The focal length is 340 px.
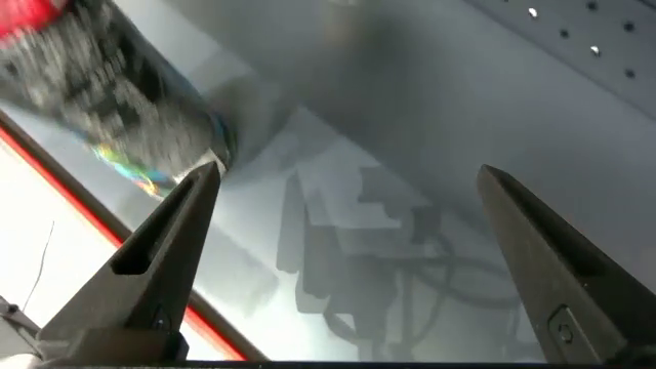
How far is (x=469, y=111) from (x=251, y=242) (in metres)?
0.189

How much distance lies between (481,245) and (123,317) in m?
0.216

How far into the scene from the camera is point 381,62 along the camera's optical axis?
26.9cm

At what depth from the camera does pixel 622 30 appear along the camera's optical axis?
0.222m

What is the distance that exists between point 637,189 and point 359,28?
0.794 ft

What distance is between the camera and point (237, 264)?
0.216 m

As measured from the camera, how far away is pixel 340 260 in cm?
21.8

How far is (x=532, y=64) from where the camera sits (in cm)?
26.7

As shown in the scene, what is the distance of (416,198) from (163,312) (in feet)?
0.613

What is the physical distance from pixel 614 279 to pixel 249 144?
0.213 m

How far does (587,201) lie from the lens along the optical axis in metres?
0.238

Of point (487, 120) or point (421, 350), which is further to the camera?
point (487, 120)

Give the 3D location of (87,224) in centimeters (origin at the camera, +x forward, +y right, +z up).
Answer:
(23.4, -16.9, -2.9)

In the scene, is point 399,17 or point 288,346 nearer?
point 288,346

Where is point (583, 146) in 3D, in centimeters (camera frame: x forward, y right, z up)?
(25.0, 19.3, 2.9)

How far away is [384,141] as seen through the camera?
0.247 m

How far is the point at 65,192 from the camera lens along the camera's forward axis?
0.229 meters

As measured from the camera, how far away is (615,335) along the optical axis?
63mm

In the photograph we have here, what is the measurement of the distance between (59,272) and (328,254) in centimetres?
18.5

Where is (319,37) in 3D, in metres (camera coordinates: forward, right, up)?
(0.275, -0.006, 0.121)
